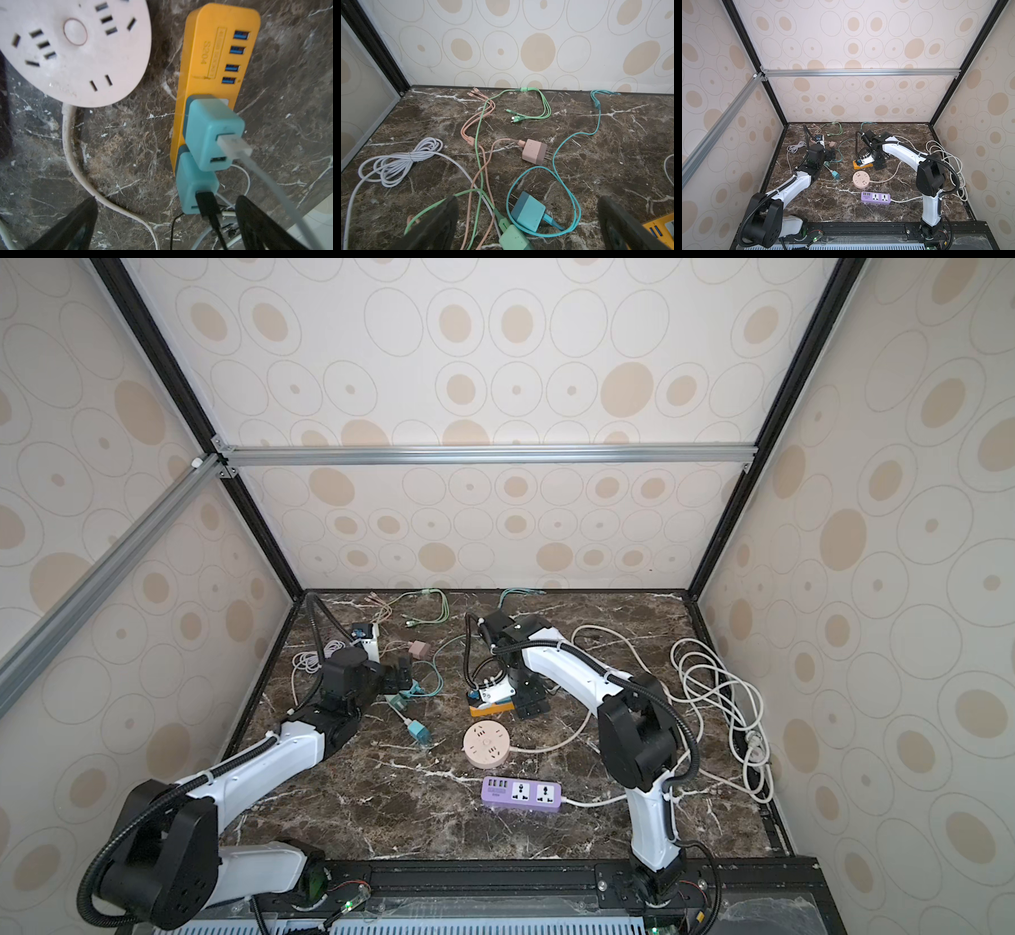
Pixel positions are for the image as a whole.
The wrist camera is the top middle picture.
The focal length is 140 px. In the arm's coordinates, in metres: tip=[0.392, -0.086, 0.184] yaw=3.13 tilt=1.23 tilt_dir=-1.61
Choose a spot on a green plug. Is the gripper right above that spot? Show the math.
Green plug: pixel (513, 238)
Spot straight below the gripper: (518, 237)
Error right in the picture ≈ -0.007 m
Error up in the picture ≈ -0.001 m
Picture right, in the arm's axes = (cos(yaw), sin(yaw)) = (cos(3.13), sin(3.13)) = (-1.000, 0.012)
Picture up, in the arm's axes = (-sin(yaw), cos(yaw)) = (-0.012, -1.000)
Move = error right * picture right + error up * picture up = -0.007 * (-1.000, 0.012) + (-0.001) * (-0.012, -1.000) = (0.007, 0.001) m
Goal = tip + move = (0.392, -0.086) + (0.007, 0.001) = (0.399, -0.085) m
Length of the move = sqrt(0.007^2 + 0.001^2) = 0.007 m
Lined up (within 0.02 m)? 0.007 < 0.02, so yes
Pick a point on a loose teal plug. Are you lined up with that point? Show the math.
Loose teal plug: pixel (529, 212)
Spot straight below the gripper: (518, 237)
Error right in the picture ≈ 0.016 m
Error up in the picture ≈ 0.031 m
Picture right, in the arm's axes = (cos(yaw), sin(yaw)) = (cos(3.13), sin(3.13)) = (-1.000, 0.012)
Picture up, in the arm's axes = (-sin(yaw), cos(yaw)) = (-0.012, -1.000)
Move = error right * picture right + error up * picture up = 0.016 * (-1.000, 0.012) + 0.031 * (-0.012, -1.000) = (-0.016, -0.031) m
Goal = tip + move = (0.392, -0.086) + (-0.016, -0.031) = (0.376, -0.117) m
Length of the move = sqrt((-0.016)^2 + (-0.031)^2) = 0.035 m
Lined up (within 0.02 m)? 0.035 >= 0.02, so no
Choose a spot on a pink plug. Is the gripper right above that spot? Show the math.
Pink plug: pixel (534, 151)
Spot straight below the gripper: (518, 237)
Error right in the picture ≈ 0.028 m
Error up in the picture ≈ 0.134 m
Picture right, in the arm's axes = (cos(yaw), sin(yaw)) = (cos(3.13), sin(3.13)) = (-1.000, 0.012)
Picture up, in the arm's axes = (-sin(yaw), cos(yaw)) = (-0.012, -1.000)
Move = error right * picture right + error up * picture up = 0.028 * (-1.000, 0.012) + 0.134 * (-0.012, -1.000) = (-0.030, -0.134) m
Goal = tip + move = (0.392, -0.086) + (-0.030, -0.134) = (0.362, -0.220) m
Length of the move = sqrt((-0.030)^2 + (-0.134)^2) = 0.137 m
Lined up (within 0.02 m)? 0.137 >= 0.02, so no
